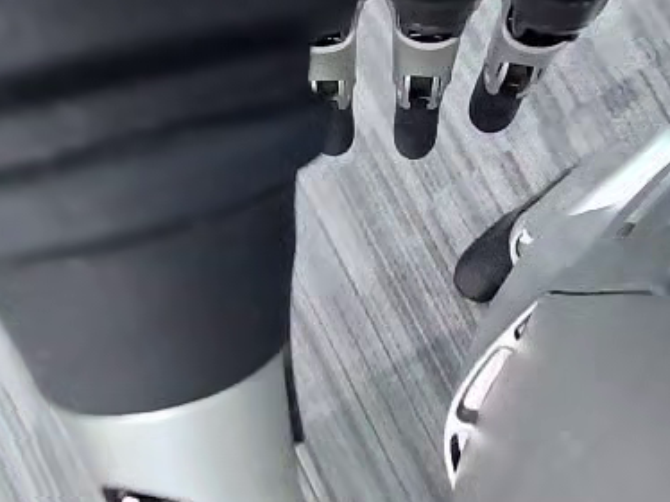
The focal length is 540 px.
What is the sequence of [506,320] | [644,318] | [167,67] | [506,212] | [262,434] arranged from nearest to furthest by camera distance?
1. [167,67]
2. [262,434]
3. [644,318]
4. [506,320]
5. [506,212]

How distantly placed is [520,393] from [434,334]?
1.637 feet

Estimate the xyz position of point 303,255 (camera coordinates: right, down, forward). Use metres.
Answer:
(-0.037, 0.005, 0.652)

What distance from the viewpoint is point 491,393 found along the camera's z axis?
0.127m

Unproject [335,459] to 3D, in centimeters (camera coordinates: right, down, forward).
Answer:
(0.1, 25.3, 65.9)

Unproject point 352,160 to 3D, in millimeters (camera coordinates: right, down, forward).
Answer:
(19, -104, 621)

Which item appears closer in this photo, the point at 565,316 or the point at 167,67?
the point at 167,67

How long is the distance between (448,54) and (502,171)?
432 mm

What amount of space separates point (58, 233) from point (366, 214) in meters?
0.577

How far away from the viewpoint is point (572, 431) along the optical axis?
3.73 inches

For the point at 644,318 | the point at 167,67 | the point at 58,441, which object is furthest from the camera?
the point at 58,441

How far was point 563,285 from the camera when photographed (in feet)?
0.461

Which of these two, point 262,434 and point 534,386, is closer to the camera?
point 262,434

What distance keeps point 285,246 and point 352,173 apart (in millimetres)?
569

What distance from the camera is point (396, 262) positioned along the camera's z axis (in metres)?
0.612

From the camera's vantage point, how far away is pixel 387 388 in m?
0.628

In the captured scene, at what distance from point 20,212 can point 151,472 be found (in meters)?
0.032

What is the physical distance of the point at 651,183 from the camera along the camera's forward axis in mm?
145

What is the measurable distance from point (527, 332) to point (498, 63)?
0.261 ft

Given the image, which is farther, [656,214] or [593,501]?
[656,214]

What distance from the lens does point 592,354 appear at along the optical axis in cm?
10.2

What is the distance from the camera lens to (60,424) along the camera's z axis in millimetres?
810

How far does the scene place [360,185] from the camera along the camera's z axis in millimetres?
620
